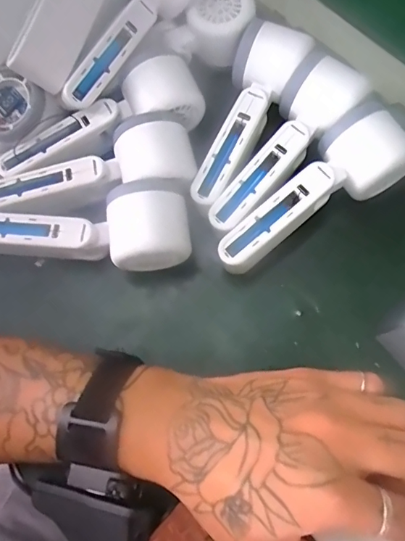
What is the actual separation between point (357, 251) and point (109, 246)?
0.617ft

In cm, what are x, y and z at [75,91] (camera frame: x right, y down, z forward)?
(-9.4, -13.3, 32.8)

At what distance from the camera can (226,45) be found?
13.92 inches

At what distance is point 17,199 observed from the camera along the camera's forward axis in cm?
33.5

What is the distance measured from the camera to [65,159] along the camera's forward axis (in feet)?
1.124

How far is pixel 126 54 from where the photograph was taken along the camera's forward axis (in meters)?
0.338

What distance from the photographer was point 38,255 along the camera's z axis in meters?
0.351

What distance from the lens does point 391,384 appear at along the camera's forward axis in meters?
0.328

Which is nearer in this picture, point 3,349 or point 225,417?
point 225,417

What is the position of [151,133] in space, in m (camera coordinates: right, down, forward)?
(-0.038, -0.103, 0.333)

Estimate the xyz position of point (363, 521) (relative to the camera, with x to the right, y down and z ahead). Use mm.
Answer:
(73, 113, 219)

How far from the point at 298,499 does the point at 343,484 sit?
0.022 metres

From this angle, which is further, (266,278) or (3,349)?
(266,278)

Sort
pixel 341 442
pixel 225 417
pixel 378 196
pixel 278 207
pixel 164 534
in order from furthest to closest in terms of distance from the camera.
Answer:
pixel 378 196, pixel 278 207, pixel 164 534, pixel 225 417, pixel 341 442

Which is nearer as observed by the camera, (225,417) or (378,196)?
(225,417)

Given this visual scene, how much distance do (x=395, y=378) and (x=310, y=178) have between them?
0.154 meters

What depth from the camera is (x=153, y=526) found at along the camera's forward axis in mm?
279

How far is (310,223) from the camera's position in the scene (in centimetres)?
35.8

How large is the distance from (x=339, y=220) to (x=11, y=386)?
0.257 meters

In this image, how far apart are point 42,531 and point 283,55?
476 mm

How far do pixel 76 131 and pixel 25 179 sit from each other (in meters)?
0.053

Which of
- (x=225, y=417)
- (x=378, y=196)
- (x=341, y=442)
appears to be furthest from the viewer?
(x=378, y=196)

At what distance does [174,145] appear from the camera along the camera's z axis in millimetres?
346
